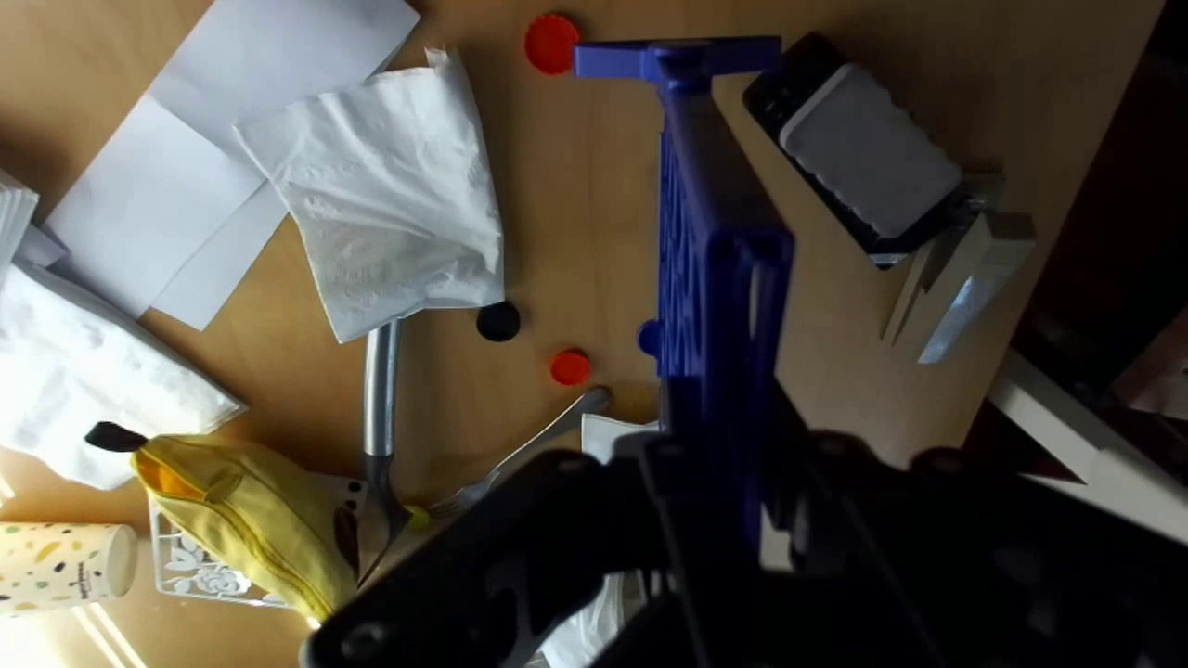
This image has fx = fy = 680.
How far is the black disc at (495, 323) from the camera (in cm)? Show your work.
Physical size ~ 3.3 cm
Edge pixels: (477, 329), (521, 316)
Size in the image = sqrt((521 - 477)**2 + (329 - 316)**2) = 46 px
Depth = focal length * physical size / size in the image = 680 * 3.3 / 46 = 48.8 cm
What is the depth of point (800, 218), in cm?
45.5
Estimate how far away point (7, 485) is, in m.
0.56
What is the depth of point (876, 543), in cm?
9.4
